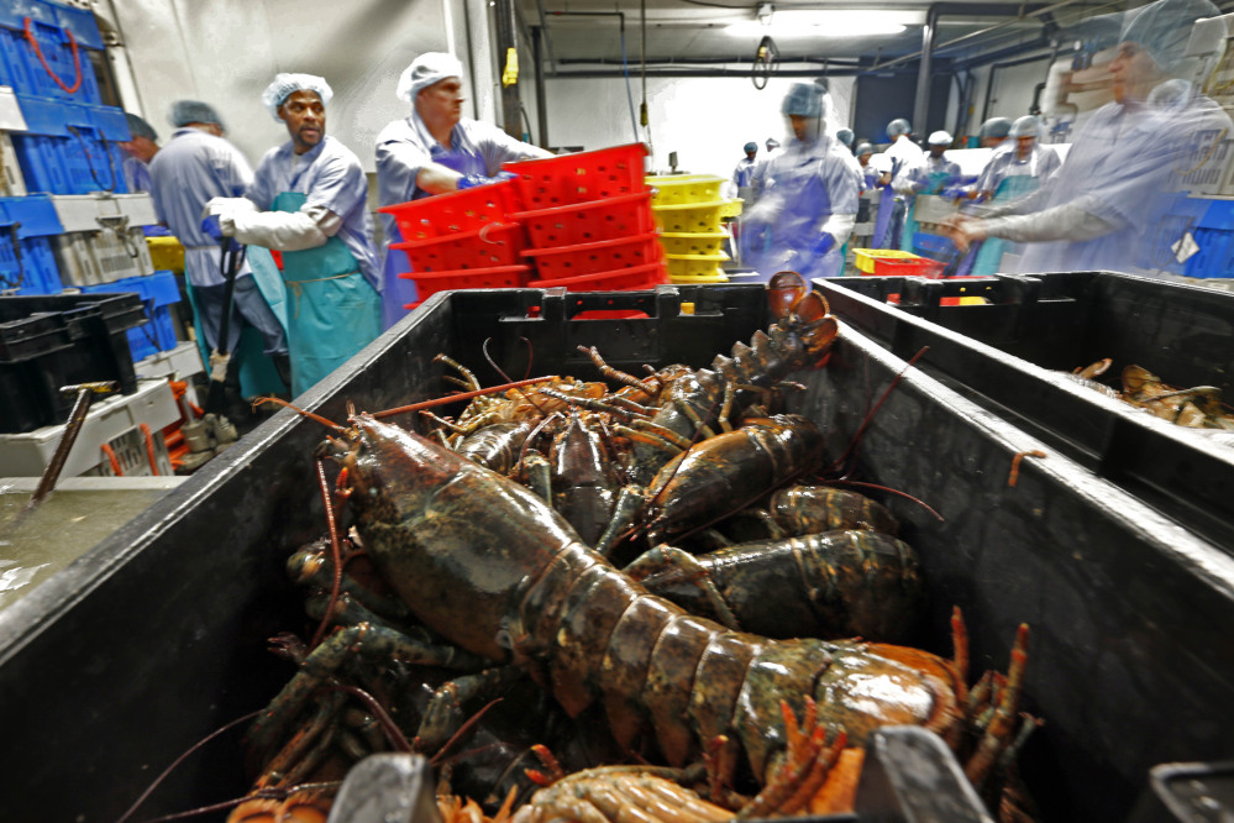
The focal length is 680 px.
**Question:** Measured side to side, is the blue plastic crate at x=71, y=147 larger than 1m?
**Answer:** no

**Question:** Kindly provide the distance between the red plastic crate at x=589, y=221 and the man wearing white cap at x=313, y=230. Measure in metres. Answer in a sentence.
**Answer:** Between the red plastic crate at x=589, y=221 and the man wearing white cap at x=313, y=230, the distance is 1.423m.

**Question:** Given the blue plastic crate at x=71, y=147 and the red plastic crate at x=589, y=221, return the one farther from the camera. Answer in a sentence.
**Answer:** Of the blue plastic crate at x=71, y=147 and the red plastic crate at x=589, y=221, the camera is farther from the blue plastic crate.

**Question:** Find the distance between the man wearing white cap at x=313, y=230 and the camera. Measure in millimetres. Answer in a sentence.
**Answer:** The man wearing white cap at x=313, y=230 has a depth from the camera of 2926mm.

